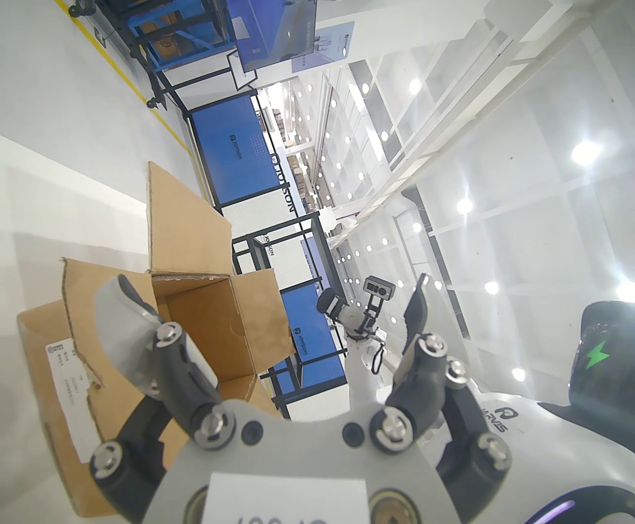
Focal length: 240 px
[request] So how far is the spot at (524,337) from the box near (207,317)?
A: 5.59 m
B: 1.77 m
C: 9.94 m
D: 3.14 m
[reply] A
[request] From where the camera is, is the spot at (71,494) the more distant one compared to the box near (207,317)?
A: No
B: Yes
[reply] A
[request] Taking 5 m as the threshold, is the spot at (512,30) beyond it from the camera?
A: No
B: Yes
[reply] A
